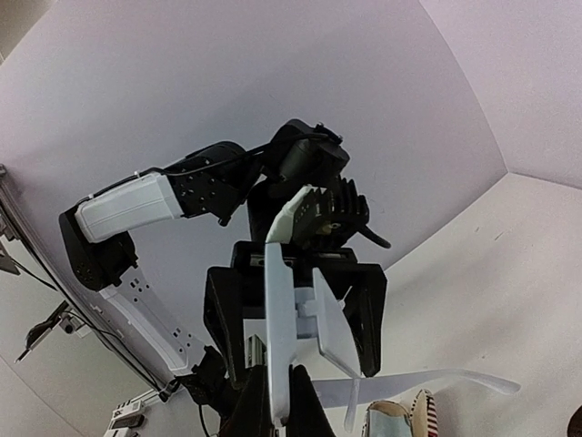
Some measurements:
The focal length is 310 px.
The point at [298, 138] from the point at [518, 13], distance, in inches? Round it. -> Just about 18 in.
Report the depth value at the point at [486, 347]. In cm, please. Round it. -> It's 34 cm away.
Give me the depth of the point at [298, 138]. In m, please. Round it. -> Somewhere near 0.27 m.
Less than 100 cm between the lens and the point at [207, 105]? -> yes
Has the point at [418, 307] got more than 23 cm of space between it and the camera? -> yes
